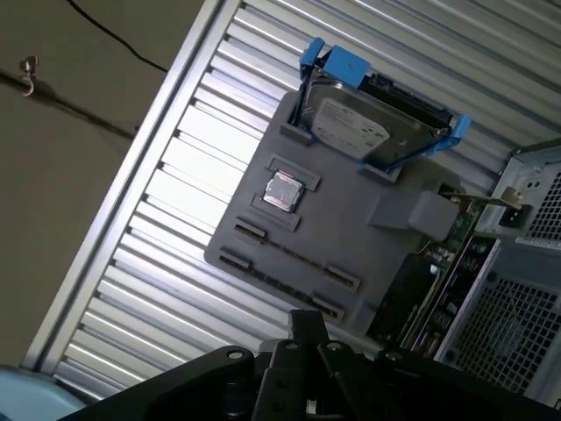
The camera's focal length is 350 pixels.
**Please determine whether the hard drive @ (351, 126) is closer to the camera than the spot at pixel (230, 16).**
yep

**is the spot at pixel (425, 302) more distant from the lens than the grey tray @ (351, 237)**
nope

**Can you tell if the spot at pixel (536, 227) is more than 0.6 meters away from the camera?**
nope

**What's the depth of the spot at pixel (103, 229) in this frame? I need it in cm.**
roughly 37.6 centimeters

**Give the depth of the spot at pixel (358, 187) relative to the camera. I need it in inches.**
roughly 14.7 inches

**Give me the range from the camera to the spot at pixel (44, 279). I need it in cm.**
roughly 116.2 centimeters

